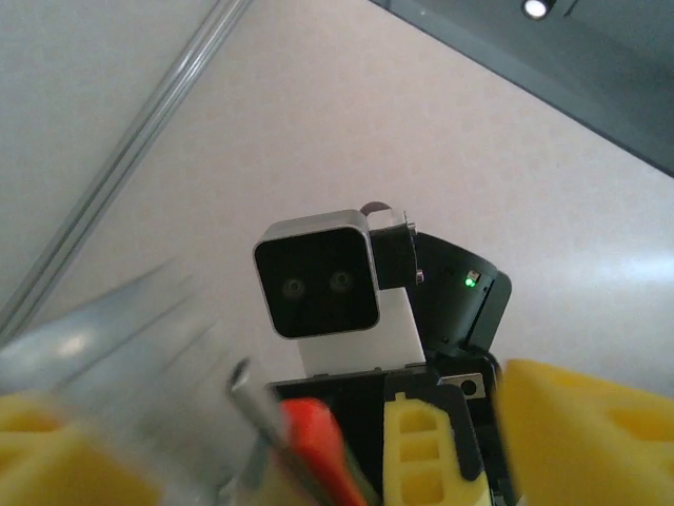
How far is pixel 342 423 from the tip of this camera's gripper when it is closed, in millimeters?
65

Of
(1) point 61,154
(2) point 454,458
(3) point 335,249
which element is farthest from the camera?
(1) point 61,154

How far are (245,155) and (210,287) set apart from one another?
9.48 inches

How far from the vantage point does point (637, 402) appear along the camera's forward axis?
70 millimetres

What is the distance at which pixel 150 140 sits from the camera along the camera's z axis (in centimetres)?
74.2

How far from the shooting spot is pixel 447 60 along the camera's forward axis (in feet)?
2.369

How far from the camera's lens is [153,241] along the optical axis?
28.85 inches

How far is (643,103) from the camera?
2.114 meters

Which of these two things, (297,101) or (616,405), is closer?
(616,405)

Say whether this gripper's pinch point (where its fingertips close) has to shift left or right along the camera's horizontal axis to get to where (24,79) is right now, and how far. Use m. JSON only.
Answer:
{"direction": "left", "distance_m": 0.391}

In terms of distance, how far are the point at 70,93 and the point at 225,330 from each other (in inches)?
16.79

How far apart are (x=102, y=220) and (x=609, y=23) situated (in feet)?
8.349

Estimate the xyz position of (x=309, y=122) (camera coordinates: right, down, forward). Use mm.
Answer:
(-47, -227, 730)

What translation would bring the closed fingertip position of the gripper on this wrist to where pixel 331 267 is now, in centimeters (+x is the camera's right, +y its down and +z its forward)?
(-0.3, -2.4, 5.2)

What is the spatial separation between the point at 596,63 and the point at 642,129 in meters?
0.417

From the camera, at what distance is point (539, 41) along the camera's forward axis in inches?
85.73

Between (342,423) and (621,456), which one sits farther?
(342,423)

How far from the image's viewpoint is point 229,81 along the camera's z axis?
2.454ft

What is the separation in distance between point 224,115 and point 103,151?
8.49 inches

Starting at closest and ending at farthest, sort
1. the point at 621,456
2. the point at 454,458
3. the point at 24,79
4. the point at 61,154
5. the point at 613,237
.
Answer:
the point at 621,456 < the point at 454,458 < the point at 24,79 < the point at 61,154 < the point at 613,237

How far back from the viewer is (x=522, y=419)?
0.090 m

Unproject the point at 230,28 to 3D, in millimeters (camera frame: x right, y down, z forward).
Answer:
(-194, -408, 752)

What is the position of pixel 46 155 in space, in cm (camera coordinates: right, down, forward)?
(-42.7, -14.1, 60.3)

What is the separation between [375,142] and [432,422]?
2.114 feet

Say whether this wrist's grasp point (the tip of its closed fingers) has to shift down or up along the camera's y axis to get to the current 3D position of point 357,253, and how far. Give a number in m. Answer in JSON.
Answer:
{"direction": "up", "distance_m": 0.029}

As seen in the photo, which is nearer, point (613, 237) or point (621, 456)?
point (621, 456)

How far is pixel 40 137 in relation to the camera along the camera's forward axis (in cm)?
57.7
